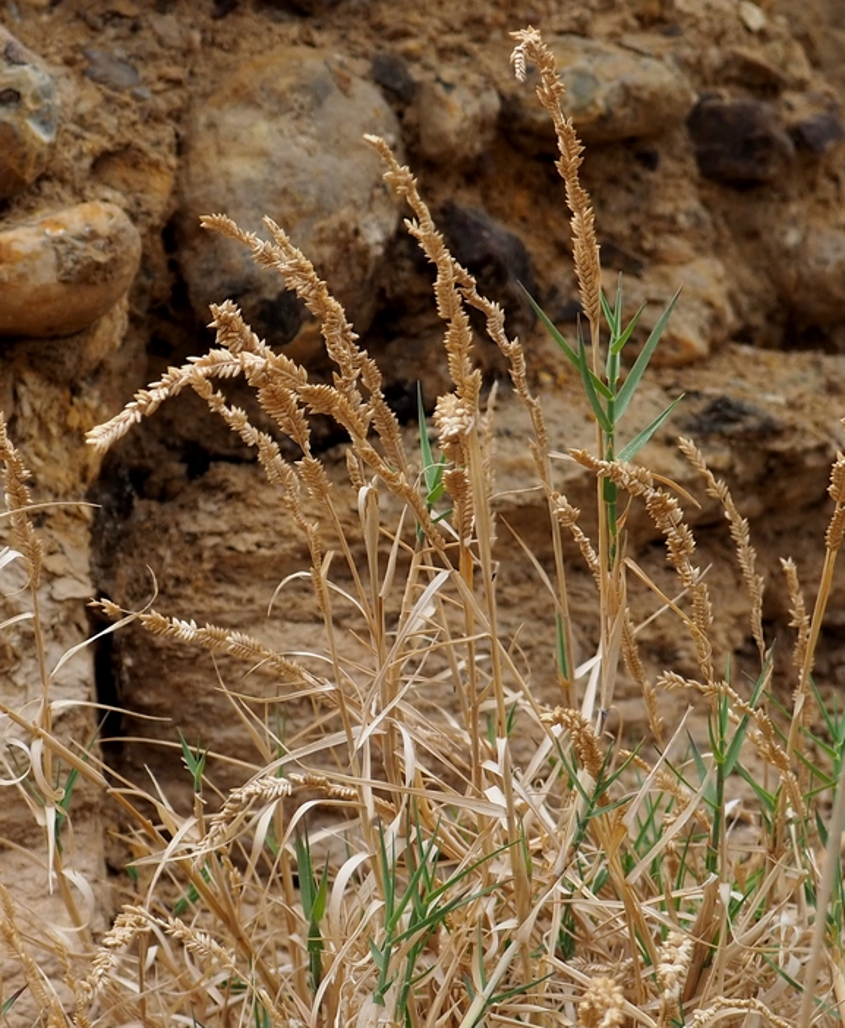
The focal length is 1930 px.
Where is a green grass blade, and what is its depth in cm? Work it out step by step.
Position in the image: (643, 359)
Opposite edges: (617, 419), (678, 290)
Size in pixels = sqrt((678 - 617)**2 + (419 - 290)**2) = 143 px
Physical size ~ 5.4 cm
Depth = focal length * physical size / size in pixels = 1930 * 5.4 / 143 = 72.9 cm
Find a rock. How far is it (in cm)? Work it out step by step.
Position in the image: (287, 182)
Opposite edges: (270, 340), (302, 47)
Size in pixels = sqrt((302 - 270)**2 + (340 - 47)**2) = 295 px
Physical size ~ 16.3 cm
Depth = focal length * physical size / size in pixels = 1930 * 16.3 / 295 = 106.6 cm
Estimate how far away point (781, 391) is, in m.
1.20
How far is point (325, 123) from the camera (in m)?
1.08
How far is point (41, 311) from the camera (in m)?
0.97
